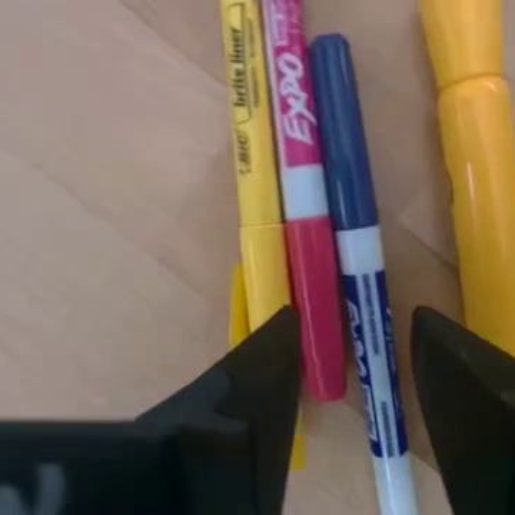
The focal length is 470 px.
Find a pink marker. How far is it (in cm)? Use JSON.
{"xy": [309, 231], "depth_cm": 11.4}
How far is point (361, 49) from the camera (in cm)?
12.1
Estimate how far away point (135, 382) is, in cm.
13.0
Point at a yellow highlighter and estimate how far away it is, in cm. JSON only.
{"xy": [462, 22], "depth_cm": 10.6}
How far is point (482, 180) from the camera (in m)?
0.110
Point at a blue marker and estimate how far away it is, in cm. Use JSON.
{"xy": [351, 192], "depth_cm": 11.5}
